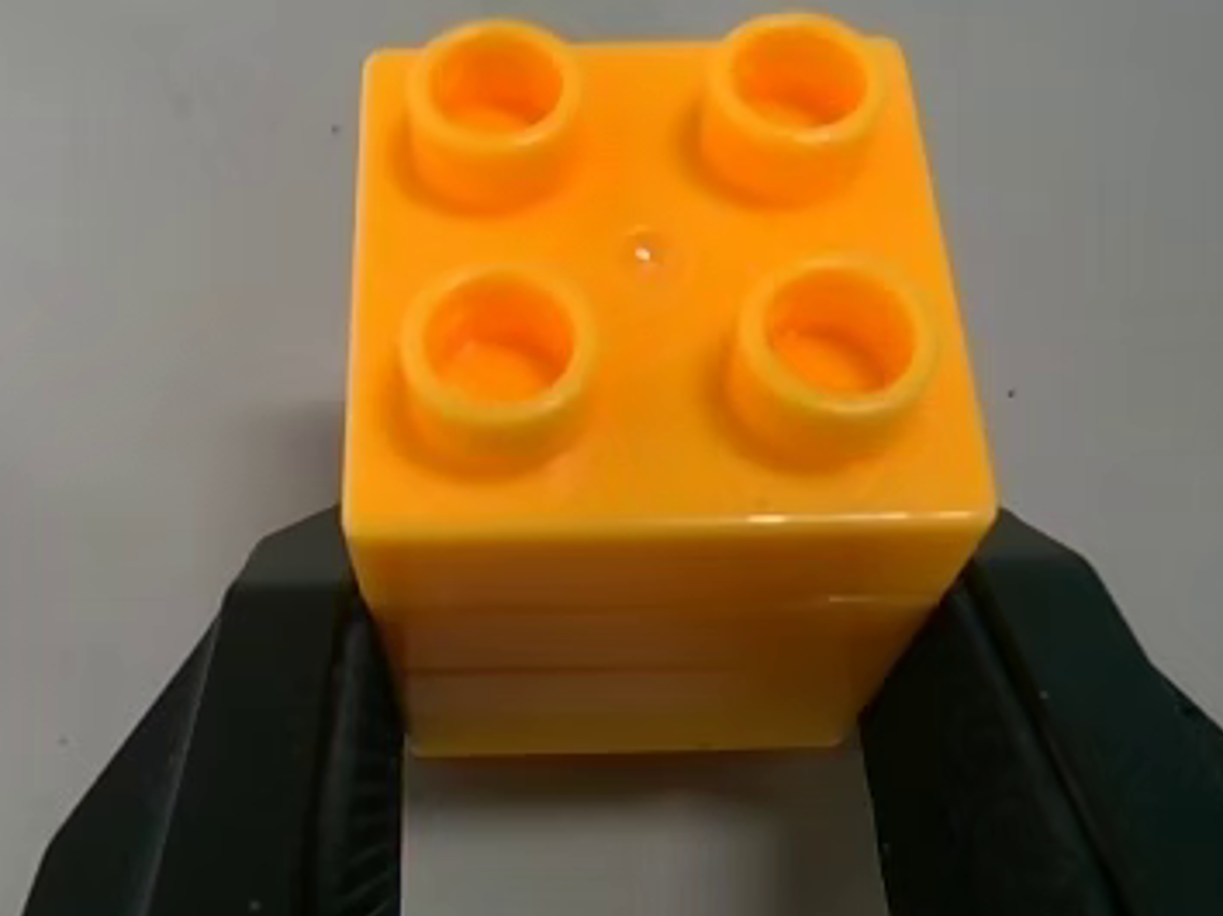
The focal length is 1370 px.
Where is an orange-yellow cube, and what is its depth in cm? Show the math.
Location: (661, 419)
Edges: (351, 390), (969, 375)
Size in pixels = √((969 − 351)² + (390 − 375)²) = 618 px
Actual size ≈ 3.4 cm
Depth = focal length × actual size / size in pixels = 1370 × 3.4 / 618 = 7.5 cm
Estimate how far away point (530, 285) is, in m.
0.073
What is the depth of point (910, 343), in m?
0.071
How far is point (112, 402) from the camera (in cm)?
11.5
